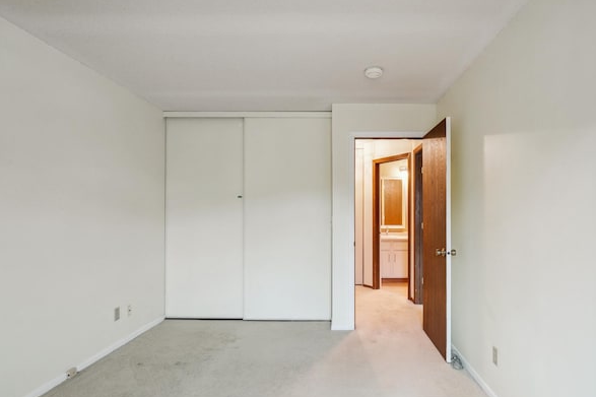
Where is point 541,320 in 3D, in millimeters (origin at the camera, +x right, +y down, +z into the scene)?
(1246, 625, 1502)

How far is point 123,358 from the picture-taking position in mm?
2433

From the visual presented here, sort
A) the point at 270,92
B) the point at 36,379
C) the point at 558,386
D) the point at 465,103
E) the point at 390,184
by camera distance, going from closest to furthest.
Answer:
the point at 558,386 < the point at 36,379 < the point at 465,103 < the point at 270,92 < the point at 390,184

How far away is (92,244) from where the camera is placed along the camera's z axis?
236cm

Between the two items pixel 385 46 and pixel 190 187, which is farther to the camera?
pixel 190 187

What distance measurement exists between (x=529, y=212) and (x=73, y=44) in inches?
123

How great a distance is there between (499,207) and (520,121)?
54cm

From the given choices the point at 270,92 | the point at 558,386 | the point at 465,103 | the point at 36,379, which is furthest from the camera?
the point at 270,92

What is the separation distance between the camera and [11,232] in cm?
178

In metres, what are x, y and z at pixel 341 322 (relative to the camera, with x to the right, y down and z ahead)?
(0.46, 1.32, 3.07)

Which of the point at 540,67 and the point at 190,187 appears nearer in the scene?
the point at 540,67

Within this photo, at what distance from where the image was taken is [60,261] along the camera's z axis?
208 centimetres

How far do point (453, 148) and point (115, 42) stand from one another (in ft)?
9.17

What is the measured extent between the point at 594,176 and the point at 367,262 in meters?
3.71

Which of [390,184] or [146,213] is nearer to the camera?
[146,213]

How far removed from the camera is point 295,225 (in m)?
3.39

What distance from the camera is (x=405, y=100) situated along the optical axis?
10.0ft

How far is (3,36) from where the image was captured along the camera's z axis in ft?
5.81

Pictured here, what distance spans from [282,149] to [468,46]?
6.49 ft

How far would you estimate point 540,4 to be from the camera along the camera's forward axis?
156cm

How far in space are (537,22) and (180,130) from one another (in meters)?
3.29

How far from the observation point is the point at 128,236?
2791 mm

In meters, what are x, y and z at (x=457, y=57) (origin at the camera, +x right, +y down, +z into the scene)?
(1.20, -1.06, 2.24)
